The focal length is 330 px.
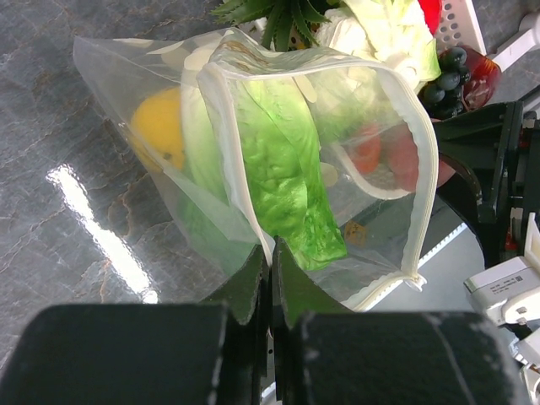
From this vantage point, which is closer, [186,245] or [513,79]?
[186,245]

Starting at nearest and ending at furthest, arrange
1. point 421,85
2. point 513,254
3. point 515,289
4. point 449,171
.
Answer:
point 515,289 < point 513,254 < point 421,85 < point 449,171

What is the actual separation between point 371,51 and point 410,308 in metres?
0.438

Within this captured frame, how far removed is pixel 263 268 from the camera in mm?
110

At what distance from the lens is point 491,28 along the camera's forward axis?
51.7cm

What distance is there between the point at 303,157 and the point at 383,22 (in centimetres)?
13.1

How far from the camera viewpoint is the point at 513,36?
0.534m

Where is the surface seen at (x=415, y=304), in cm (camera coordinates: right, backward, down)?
(23.3, -54.4, 16.6)

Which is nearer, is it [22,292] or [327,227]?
[327,227]

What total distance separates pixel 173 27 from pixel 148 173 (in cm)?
14.3

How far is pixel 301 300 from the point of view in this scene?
82 millimetres

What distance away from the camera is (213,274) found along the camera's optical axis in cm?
37.7

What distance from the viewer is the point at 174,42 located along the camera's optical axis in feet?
1.039

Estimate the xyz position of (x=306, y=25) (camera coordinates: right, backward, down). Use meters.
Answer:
(0.024, -0.248, -0.134)

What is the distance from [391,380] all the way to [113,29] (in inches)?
13.87

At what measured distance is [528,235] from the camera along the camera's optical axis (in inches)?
8.51

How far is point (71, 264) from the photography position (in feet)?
1.019

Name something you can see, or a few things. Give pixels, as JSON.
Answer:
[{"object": "whitish zipper", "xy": [221, 126]}, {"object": "yellow round fruit", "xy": [160, 126]}]
